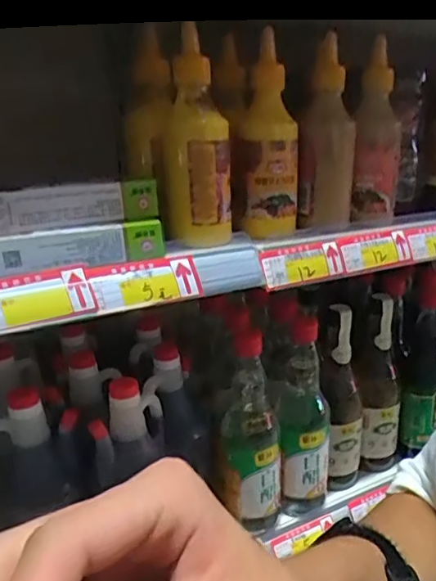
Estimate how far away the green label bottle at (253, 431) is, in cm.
62.6
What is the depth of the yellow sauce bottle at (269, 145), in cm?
52.1
